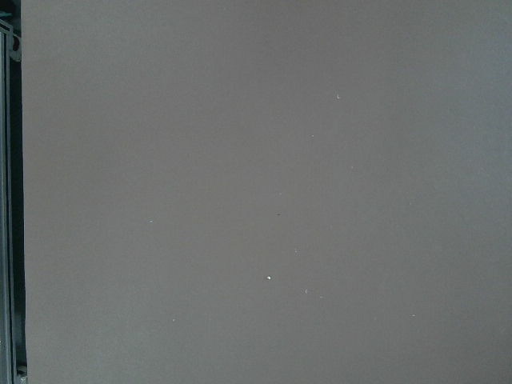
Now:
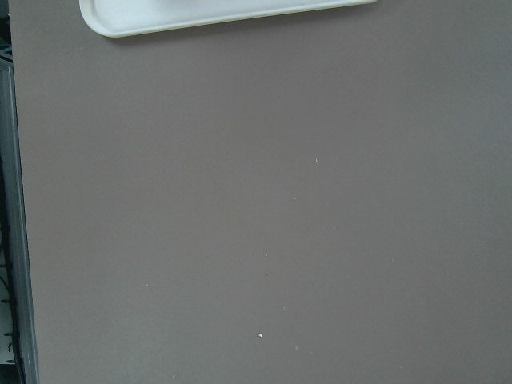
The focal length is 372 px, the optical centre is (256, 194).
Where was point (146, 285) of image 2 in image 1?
[150, 221]
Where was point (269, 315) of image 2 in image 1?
[279, 256]
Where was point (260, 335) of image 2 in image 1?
[269, 277]
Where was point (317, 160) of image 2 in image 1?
[338, 95]
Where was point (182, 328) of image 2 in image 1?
[186, 268]
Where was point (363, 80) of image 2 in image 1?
[389, 15]
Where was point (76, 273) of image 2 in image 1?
[74, 206]
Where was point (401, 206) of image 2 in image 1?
[422, 146]
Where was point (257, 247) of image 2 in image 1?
[270, 184]
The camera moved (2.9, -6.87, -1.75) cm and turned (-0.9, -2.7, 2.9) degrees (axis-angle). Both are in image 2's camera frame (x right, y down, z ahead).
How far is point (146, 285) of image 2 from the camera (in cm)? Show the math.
In image 1: (150, 221)
Lens distortion: small
Corrected for the turn = (150, 221) rotated by (0.9, 2.7, -2.9) degrees = (170, 220)
Shift in y = 220 - 285 = -65 px
Pixels from centre = 220 - 194 = 26 px
Depth = (focal length · move down - pixels from centre · move ahead) / shift = (372 · (-6.87) - 26 · (-1.75)) / (-65) = (-2555.64 - (-45.5)) / (-65) = -2510.14 / (-65) = 38.6 cm
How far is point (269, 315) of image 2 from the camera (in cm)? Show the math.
In image 1: (279, 256)
Lens distortion: small
Corrected for the turn = (279, 256) rotated by (0.9, 2.7, -2.9) degrees = (300, 249)
Shift in y = 249 - 315 = -66 px
Pixels from centre = 249 - 194 = 55 px
Depth = (focal length · move down - pixels from centre · move ahead) / shift = (372 · (-6.87) - 55 · (-1.75)) / (-66) = (-2555.64 - (-96.25)) / (-66) = -2459.39 / (-66) = 37.3 cm
